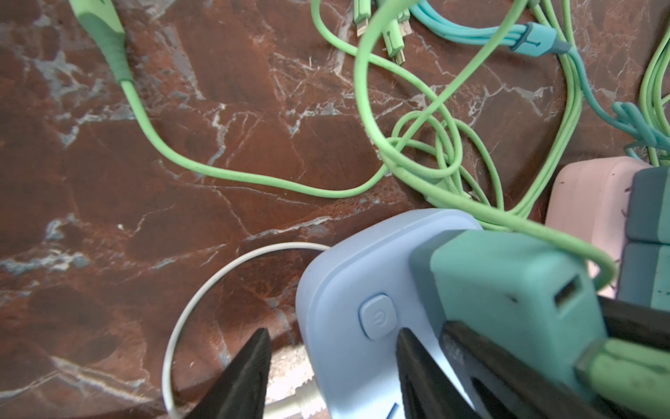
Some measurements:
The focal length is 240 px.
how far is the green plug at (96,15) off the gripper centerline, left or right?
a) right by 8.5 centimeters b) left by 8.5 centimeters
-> b
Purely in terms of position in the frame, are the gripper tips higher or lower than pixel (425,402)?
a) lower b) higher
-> b
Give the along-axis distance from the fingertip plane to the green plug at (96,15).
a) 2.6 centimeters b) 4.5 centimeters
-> b
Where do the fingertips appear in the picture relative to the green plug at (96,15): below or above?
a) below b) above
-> a
